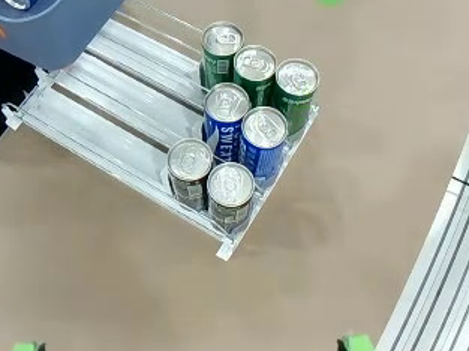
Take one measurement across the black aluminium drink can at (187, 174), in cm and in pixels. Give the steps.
Physical span ≈ 4.2 cm
Endpoints: (170, 174), (207, 174)
Span in pixels = 207 − 170 = 37 px
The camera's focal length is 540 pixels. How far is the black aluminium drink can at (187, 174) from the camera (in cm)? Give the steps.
Depth = focal length × physical span / span in pixels = 540 × 4.2 / 37 = 61.3 cm
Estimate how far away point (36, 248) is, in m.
0.70
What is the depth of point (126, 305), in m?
0.67
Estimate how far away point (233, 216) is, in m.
0.62
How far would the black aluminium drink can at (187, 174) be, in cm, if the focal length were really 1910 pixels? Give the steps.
Depth = focal length × physical span / span in pixels = 1910 × 4.2 / 37 = 216.8 cm
